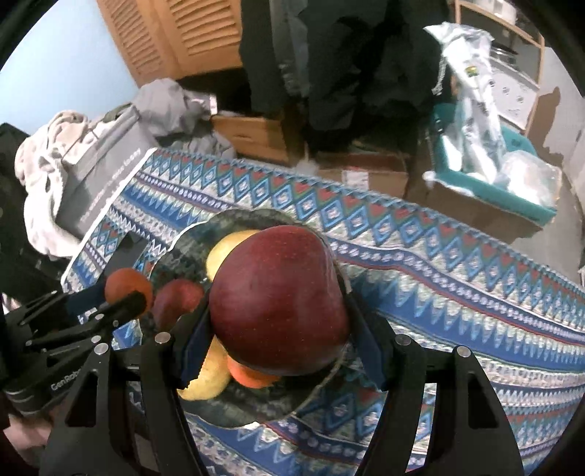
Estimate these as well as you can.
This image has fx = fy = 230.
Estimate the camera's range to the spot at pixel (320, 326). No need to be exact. 0.09 m
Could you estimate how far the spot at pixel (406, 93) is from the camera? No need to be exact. 0.37 m
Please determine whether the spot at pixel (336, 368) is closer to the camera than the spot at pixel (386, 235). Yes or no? yes
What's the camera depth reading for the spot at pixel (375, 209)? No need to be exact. 0.27 m
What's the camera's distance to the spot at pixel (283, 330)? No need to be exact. 0.09 m
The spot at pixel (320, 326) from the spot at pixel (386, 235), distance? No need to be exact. 0.19 m
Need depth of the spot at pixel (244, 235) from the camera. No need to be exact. 0.24 m
